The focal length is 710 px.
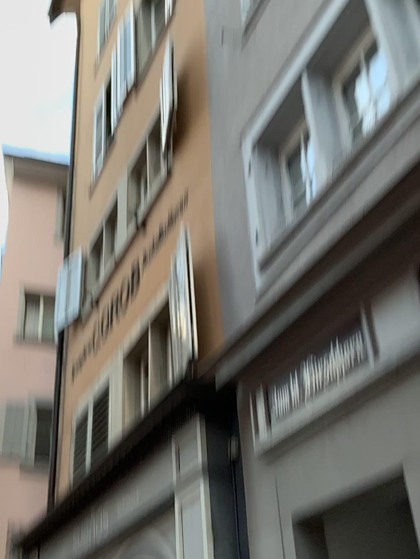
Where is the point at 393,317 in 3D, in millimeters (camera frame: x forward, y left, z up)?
(3494, -893, -184)

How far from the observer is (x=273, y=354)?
4449 millimetres

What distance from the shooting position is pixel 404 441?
132 inches

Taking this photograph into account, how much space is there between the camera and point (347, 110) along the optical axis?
186 inches

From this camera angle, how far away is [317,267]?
3.64 metres

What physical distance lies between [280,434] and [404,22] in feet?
8.25

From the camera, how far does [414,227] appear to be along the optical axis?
10.8 ft

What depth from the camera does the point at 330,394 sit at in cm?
390

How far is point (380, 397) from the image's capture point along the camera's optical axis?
3.57 meters

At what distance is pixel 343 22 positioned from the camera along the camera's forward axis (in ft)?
15.1

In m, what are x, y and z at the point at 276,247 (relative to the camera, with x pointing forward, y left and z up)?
(4.79, -0.45, 0.22)

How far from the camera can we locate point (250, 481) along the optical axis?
186 inches

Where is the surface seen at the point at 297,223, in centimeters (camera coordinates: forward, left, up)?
(455, -55, 35)
